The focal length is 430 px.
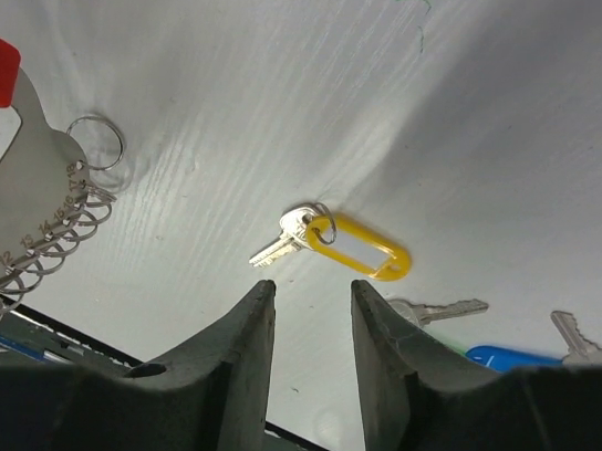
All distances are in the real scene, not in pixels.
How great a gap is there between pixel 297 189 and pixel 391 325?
87 millimetres

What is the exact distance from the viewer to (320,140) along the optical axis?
156 mm

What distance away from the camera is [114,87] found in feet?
0.542

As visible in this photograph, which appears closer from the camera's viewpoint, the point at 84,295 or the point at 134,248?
the point at 134,248

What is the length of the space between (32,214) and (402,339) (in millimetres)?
143

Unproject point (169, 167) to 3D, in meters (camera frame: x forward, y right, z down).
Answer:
(0.185, -0.055, -0.024)

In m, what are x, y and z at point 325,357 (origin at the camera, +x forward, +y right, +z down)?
(0.254, 0.015, 0.079)

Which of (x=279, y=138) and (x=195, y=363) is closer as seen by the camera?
(x=195, y=363)

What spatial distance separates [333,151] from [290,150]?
0.016m

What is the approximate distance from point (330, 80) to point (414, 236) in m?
0.071

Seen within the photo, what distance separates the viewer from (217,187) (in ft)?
0.608

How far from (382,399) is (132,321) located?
24.8 cm

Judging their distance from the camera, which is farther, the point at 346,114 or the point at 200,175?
the point at 200,175

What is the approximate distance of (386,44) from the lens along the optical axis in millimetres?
128

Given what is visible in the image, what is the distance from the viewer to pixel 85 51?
158 millimetres

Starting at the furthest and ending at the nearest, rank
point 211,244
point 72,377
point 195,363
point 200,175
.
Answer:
point 211,244, point 200,175, point 195,363, point 72,377

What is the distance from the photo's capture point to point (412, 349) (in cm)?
8.4

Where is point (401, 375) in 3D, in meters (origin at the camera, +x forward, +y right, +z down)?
(0.067, 0.016, 0.024)

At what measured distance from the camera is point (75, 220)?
0.610 feet

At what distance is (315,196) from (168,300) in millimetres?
130

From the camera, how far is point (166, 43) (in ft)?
0.484

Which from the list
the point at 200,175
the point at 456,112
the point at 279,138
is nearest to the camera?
the point at 456,112

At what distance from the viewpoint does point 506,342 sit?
0.202 meters
